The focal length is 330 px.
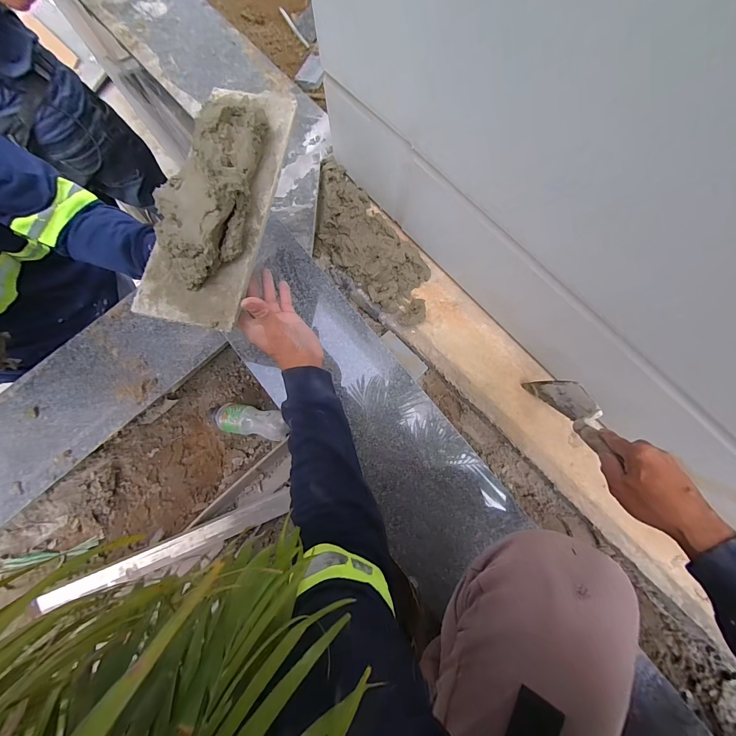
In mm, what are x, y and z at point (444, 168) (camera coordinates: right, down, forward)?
(116, -303, 504)

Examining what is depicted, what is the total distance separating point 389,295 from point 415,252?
0.369ft

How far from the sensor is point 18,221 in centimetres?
47.7

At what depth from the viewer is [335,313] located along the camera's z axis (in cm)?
60.3

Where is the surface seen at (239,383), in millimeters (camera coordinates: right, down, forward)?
(-281, 34, 721)

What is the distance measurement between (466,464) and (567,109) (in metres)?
0.498

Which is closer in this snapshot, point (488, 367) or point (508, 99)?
point (508, 99)

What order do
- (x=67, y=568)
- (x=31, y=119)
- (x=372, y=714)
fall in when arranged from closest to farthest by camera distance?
(x=372, y=714), (x=67, y=568), (x=31, y=119)

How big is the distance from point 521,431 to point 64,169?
146.6 cm

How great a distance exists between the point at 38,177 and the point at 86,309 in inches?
14.86

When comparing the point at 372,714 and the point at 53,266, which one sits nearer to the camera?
the point at 372,714

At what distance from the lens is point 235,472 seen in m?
0.685

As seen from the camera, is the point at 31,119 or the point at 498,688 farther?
the point at 31,119

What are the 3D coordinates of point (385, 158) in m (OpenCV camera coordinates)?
(0.031, -0.376, 0.594)

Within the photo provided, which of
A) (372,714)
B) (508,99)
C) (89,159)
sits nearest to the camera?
(372,714)

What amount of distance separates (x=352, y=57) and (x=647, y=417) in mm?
697

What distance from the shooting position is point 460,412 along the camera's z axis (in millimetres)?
697

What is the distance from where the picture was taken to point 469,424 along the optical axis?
2.284 ft

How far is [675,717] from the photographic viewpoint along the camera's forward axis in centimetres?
49.2

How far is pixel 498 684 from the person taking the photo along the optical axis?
0.277 meters

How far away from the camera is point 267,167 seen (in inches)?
17.53

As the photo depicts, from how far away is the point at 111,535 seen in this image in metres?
0.685

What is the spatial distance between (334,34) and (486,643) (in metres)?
0.753
